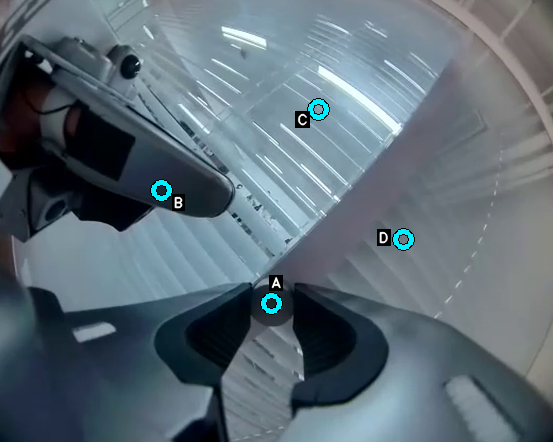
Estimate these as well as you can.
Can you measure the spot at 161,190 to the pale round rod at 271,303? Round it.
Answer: 0.10 m
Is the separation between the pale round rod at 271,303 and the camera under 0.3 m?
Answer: Yes
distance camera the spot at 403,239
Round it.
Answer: 0.14 m
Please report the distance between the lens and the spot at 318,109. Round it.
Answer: 0.15 m
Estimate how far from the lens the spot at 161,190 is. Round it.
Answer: 0.07 m
